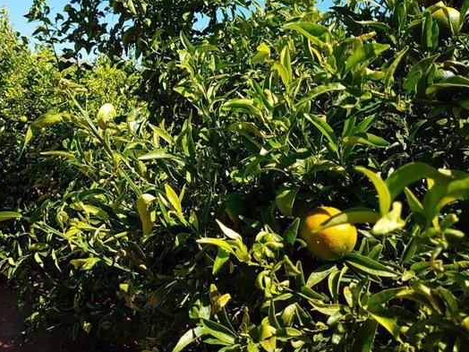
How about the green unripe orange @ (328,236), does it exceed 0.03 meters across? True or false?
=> True
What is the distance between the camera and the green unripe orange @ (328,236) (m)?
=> I'd estimate 0.721 meters.
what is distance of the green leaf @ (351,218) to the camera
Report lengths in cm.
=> 54.7 centimeters.
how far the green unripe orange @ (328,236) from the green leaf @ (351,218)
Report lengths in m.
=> Roughly 0.184 meters.
